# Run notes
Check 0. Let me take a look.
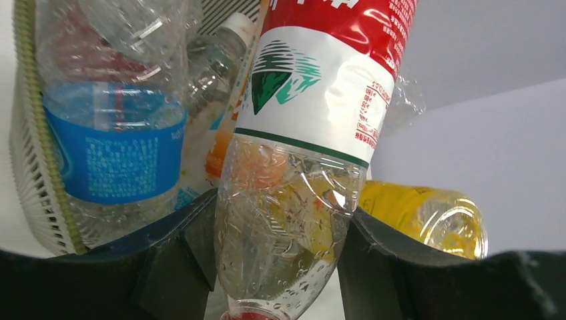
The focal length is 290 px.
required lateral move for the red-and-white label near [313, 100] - Right
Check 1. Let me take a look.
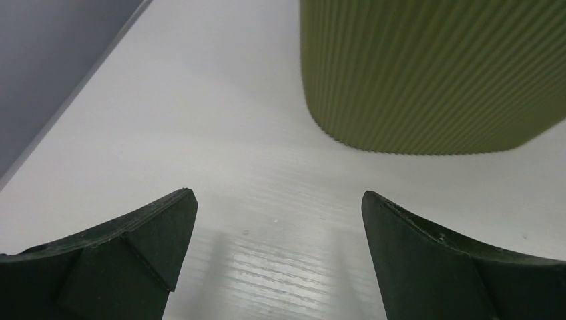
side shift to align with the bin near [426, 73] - Right: 75mm
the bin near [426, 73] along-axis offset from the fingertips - 47mm
